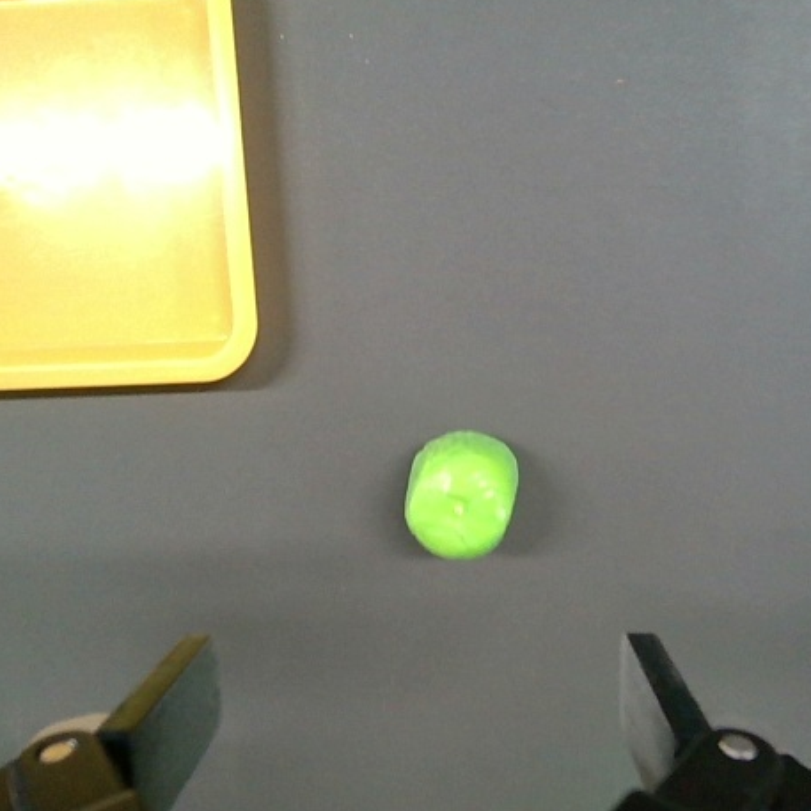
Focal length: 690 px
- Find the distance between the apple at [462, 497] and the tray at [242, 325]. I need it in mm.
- 171 millimetres
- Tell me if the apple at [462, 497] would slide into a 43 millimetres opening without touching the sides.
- no
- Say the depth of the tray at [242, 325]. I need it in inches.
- 16.5 inches
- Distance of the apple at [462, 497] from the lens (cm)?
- 38.3 centimetres
